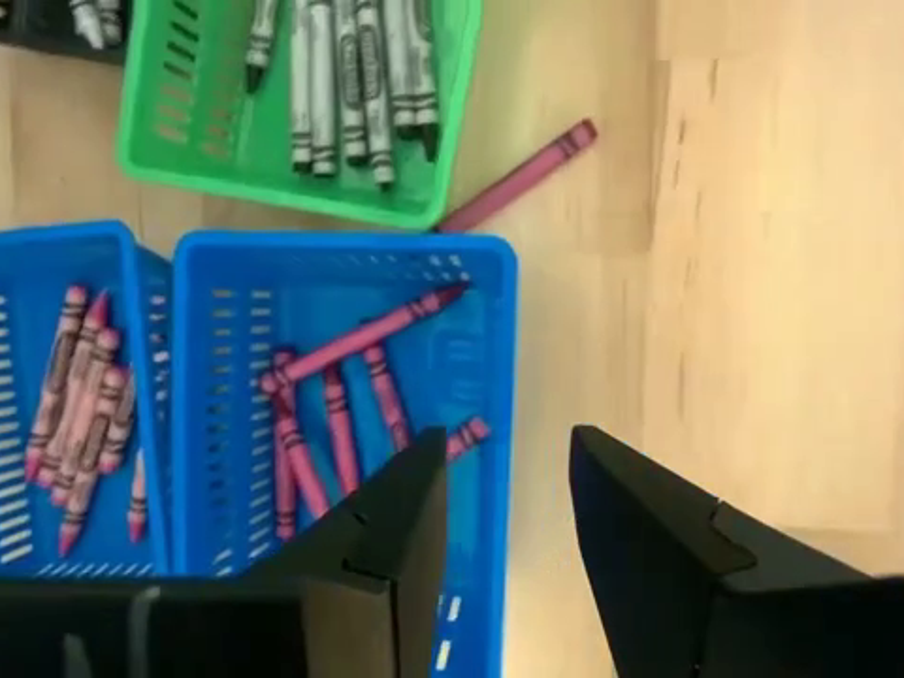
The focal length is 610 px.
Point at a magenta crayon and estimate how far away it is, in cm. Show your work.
Location: (430, 304)
Edges: (260, 386), (468, 285)
Apparent span = √((468 - 260)² + (386 - 285)²) = 231 px
Physical span ≈ 9.0 cm
Distance = focal length × physical span / apparent span = 610 × 9.0 / 231 = 23.8 cm
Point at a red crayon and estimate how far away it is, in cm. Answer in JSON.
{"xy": [471, 432], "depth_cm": 23.3}
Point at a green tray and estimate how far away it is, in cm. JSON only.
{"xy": [204, 132], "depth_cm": 23.3}
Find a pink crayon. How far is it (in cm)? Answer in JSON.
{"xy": [334, 383], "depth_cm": 24.5}
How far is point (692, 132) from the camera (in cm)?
22.7
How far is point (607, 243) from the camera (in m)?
0.234
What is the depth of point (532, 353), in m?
0.242
